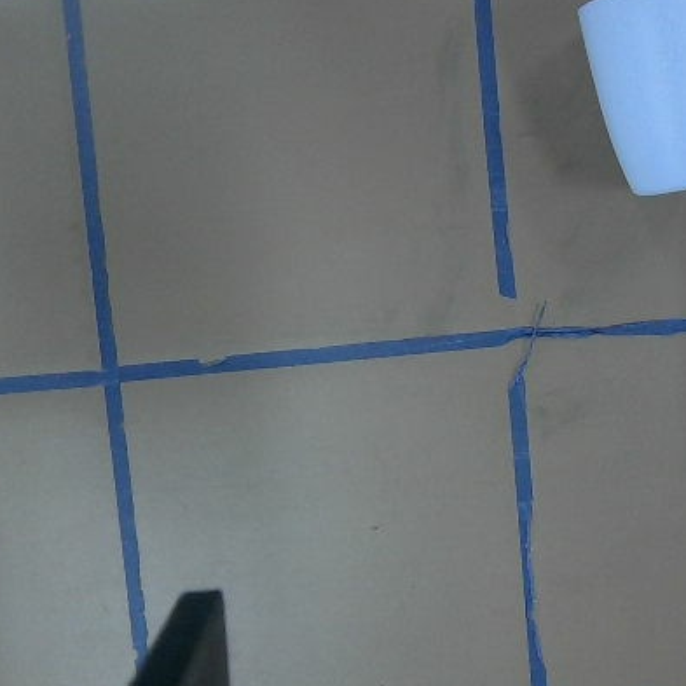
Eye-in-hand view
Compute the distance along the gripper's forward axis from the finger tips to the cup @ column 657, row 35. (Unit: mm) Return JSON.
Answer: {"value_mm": 270}
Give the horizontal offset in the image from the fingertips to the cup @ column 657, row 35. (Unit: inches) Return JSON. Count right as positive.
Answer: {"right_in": 4.4}
